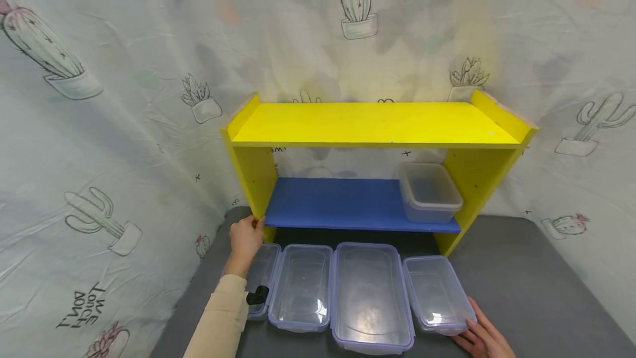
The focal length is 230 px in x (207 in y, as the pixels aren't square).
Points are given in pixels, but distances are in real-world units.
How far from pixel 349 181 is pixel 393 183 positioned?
0.438 ft

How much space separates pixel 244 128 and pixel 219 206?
1.373 ft

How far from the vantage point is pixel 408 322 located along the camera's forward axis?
45.6 cm

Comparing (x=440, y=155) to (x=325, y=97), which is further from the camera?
(x=440, y=155)

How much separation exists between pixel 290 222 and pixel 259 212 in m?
0.086

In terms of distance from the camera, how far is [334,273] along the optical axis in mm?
543

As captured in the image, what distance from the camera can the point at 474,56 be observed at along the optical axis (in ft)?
1.532

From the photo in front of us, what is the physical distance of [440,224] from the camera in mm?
563

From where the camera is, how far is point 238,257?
0.484 metres

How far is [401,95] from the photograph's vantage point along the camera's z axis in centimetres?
53.2

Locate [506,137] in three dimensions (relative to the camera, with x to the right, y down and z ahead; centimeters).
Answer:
(31.2, -7.8, 39.0)

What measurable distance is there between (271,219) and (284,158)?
0.692ft

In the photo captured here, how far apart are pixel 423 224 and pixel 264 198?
0.414 metres

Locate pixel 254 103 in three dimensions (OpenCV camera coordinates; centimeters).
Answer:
(-15.6, -19.7, 54.3)

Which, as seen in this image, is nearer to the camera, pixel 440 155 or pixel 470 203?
pixel 470 203

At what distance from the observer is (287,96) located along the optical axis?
1.803 ft

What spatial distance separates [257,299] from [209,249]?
11.97 inches

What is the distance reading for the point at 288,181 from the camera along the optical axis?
716 mm

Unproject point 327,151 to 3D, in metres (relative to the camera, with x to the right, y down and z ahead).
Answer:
(0.018, -0.087, 0.659)

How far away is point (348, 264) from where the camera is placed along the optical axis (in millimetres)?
557
